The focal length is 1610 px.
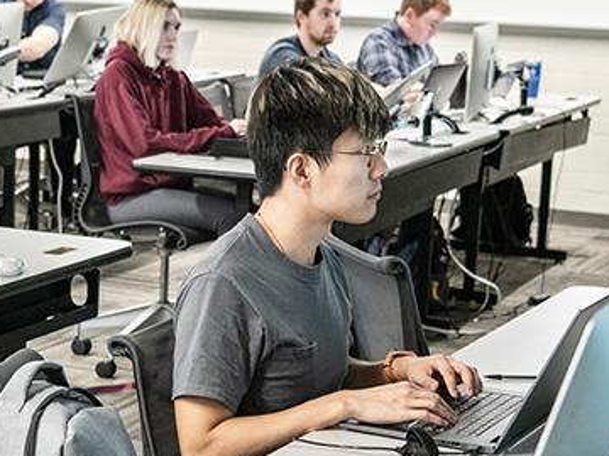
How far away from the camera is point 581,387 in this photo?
4.42ft

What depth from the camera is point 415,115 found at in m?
6.56

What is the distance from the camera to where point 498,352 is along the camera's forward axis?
3009 millimetres

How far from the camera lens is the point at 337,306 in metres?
2.60

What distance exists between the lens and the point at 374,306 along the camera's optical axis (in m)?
2.96

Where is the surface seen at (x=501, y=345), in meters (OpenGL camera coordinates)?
(0.37, -0.22, -3.06)

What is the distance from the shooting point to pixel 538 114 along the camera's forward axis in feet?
23.3

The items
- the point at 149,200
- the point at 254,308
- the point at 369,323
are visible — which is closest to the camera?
the point at 254,308

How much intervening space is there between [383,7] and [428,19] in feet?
6.04

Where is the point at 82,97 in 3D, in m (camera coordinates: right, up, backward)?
(-0.76, 0.45, -5.51)

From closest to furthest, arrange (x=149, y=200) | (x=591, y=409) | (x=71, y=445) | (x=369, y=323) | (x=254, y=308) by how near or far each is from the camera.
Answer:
(x=591, y=409)
(x=71, y=445)
(x=254, y=308)
(x=369, y=323)
(x=149, y=200)

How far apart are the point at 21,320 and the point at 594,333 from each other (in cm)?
238

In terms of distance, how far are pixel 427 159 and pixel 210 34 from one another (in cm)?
402

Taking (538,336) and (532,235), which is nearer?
(538,336)

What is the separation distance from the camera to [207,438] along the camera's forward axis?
234cm

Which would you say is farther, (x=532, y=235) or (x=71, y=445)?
(x=532, y=235)

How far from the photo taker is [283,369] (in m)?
2.46

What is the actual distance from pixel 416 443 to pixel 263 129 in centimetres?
53

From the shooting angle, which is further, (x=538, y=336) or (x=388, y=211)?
(x=388, y=211)

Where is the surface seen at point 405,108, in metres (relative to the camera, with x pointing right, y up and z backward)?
(0.40, 0.47, -6.51)

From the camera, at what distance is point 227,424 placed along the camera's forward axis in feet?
7.72

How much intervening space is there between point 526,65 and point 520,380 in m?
4.51

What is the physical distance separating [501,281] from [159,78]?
6.76 feet
